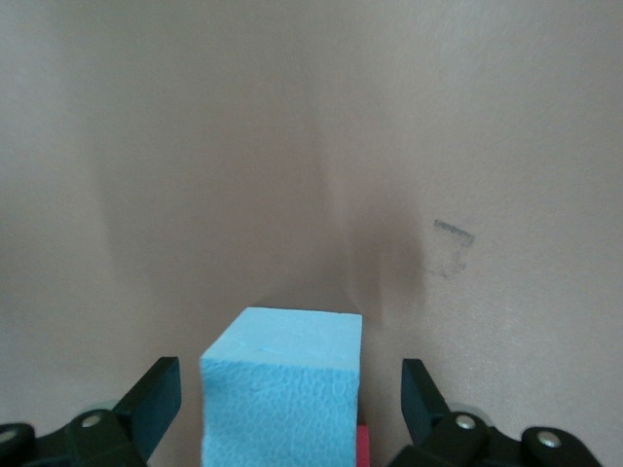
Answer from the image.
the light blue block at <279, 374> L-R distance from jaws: 0.2 centimetres left
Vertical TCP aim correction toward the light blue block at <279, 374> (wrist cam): up
